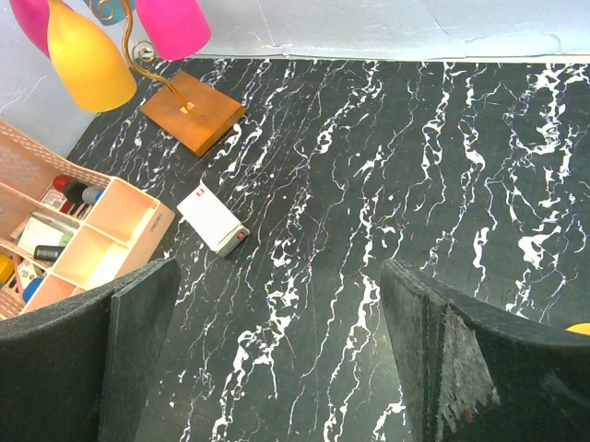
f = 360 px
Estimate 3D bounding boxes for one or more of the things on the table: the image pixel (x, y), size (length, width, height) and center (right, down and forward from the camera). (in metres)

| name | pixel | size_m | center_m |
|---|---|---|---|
| white small box | [216, 225] | [0.114, 0.055, 0.036] | [-0.117, 0.003, 0.538] |

